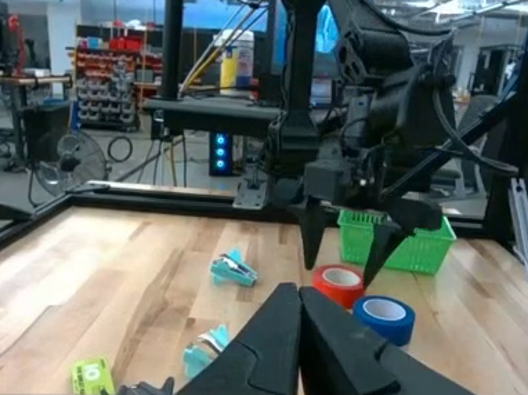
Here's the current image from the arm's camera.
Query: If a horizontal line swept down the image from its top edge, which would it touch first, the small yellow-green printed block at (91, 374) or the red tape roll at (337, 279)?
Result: The red tape roll.
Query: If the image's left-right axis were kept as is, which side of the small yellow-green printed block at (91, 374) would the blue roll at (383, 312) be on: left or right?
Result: Right.
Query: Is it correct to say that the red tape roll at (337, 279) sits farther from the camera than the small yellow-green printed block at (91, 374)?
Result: Yes.
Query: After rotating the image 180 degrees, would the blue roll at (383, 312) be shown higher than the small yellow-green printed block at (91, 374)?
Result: No.
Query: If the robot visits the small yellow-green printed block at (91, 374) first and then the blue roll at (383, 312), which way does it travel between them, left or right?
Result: Right.
